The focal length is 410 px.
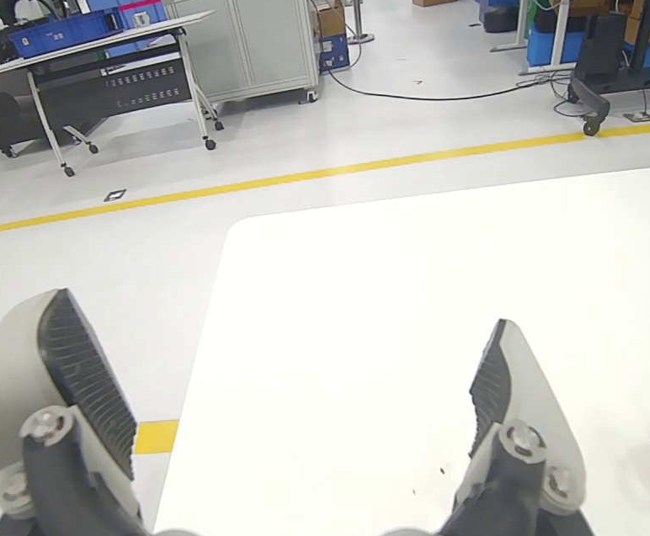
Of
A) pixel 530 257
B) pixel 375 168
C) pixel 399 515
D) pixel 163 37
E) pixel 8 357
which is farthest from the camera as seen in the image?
pixel 163 37

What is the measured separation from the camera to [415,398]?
31.3 cm

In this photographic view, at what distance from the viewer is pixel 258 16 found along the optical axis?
2.77 m

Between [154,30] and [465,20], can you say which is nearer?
[154,30]

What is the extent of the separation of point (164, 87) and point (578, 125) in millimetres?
2434

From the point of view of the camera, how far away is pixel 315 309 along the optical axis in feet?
1.31

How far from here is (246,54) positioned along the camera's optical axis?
2.89m

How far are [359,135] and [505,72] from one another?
1309 millimetres

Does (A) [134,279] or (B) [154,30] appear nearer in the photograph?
(A) [134,279]

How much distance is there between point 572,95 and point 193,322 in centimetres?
240.8

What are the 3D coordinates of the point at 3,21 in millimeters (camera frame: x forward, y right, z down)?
(2907, -2418, -1875)

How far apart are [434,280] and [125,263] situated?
1.71 m

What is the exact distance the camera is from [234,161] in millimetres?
2478

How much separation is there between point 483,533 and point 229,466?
26.4 centimetres

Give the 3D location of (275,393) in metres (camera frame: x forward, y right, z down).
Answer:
(0.332, -0.041, 0.106)

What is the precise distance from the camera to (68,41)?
7.729ft

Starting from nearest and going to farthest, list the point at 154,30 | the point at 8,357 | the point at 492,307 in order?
the point at 8,357 → the point at 492,307 → the point at 154,30

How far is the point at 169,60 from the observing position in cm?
252.2

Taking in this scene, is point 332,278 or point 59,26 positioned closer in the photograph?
point 332,278

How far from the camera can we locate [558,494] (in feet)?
0.25

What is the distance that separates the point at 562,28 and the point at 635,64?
0.70 metres

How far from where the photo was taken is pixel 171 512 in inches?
10.42

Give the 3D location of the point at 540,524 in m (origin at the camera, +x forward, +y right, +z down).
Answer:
(0.079, 0.045, 0.053)
